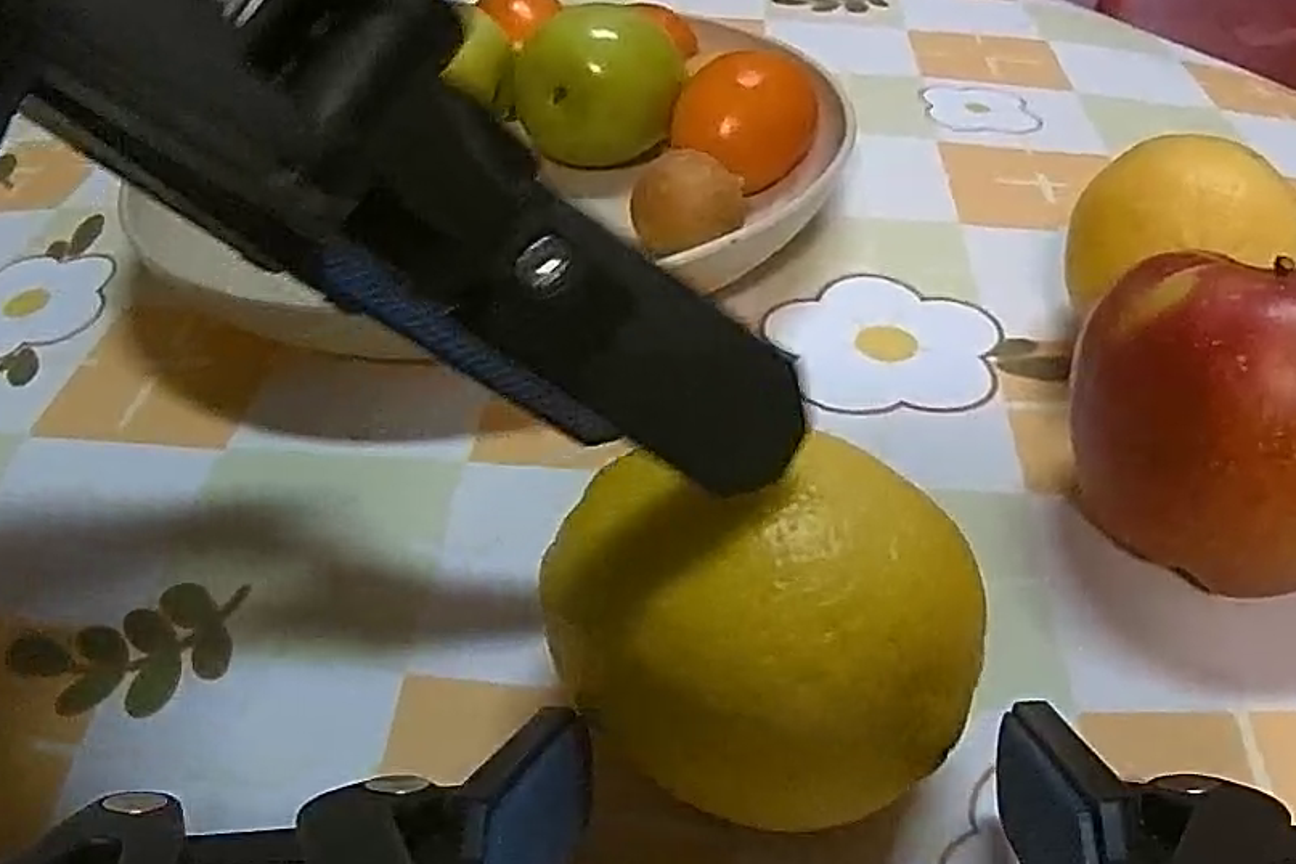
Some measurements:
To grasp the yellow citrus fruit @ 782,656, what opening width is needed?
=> About 2.0 in.
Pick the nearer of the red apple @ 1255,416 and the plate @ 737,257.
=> The red apple.
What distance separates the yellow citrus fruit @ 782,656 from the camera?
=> About 4.9 in.
